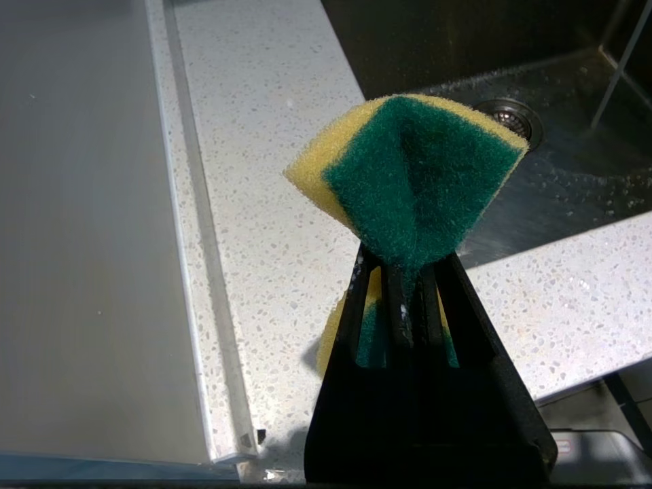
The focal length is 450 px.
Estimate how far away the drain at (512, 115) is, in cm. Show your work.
Actual size ≈ 9.7 cm
Opposite edges: (491, 100), (541, 136)
Size in pixels = √((541 − 491)² + (136 − 100)²) = 62 px
Depth = focal length × actual size / size in pixels = 450 × 9.7 / 62 = 70.4 cm
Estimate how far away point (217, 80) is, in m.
0.422
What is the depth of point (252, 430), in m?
0.276
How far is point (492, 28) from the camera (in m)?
0.661
